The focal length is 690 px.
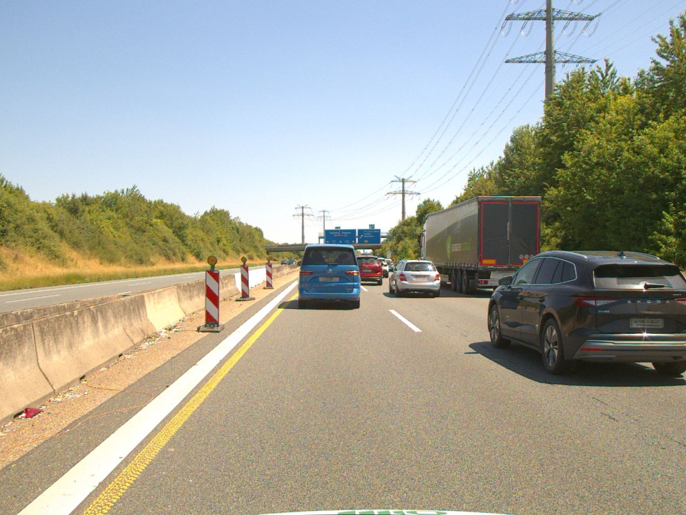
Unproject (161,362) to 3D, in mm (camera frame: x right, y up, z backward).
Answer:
(-2592, -1424, -9968)

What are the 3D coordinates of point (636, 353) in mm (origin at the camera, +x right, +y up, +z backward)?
(3509, -1091, -8207)

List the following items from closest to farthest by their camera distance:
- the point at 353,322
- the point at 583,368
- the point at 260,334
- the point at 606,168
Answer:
the point at 583,368 → the point at 260,334 → the point at 353,322 → the point at 606,168

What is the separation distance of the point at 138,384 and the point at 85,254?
72.8 meters

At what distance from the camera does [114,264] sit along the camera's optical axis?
8007cm

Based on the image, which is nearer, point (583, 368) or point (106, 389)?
point (106, 389)

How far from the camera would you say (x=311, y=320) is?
16.7m

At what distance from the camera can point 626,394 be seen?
7.73 m

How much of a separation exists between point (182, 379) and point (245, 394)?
126 centimetres

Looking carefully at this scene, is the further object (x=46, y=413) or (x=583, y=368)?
(x=583, y=368)

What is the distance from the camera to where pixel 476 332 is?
45.9 ft

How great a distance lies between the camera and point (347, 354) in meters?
10.8

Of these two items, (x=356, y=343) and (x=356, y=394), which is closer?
(x=356, y=394)

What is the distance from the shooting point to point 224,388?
811 cm

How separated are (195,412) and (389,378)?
2.73 m

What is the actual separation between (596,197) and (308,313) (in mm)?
24824

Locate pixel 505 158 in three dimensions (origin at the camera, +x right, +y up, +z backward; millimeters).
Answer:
(17975, 10428, -75986)

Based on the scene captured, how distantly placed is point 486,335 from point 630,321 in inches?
208

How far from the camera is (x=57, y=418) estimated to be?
6633mm

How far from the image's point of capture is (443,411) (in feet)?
22.8

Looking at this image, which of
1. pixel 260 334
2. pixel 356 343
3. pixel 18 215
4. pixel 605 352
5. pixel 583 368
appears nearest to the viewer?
pixel 605 352

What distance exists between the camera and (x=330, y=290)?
20310 millimetres

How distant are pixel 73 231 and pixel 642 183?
62.1 m
